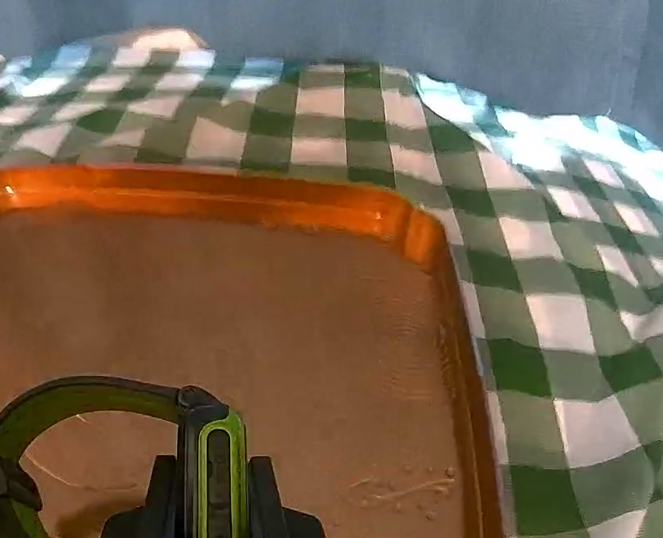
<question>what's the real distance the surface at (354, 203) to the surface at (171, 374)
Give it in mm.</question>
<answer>121 millimetres</answer>
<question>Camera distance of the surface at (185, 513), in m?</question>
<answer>0.089 metres</answer>
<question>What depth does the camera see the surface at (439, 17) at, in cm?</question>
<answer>31.7 centimetres</answer>
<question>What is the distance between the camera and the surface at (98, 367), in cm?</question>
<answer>16.4 centimetres</answer>
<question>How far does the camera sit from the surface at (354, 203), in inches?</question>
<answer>9.5 inches</answer>
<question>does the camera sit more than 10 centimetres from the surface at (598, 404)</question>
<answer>Yes</answer>
